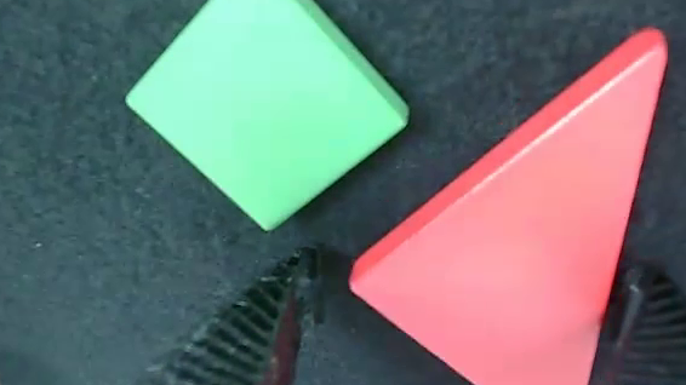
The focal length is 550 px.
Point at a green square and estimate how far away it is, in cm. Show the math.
Pixel: (267, 104)
Endpoints: (190, 21), (343, 173)
Size in pixels = √((343 - 190)² + (173 - 21)²) = 216 px
True size ≈ 3.6 cm
Distance = focal length · true size / size in pixels = 550 · 3.6 / 216 = 9.2 cm
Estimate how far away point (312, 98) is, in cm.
9.3
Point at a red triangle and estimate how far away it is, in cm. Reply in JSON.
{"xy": [525, 258], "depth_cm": 10.7}
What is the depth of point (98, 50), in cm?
10.0
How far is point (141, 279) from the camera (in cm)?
13.4
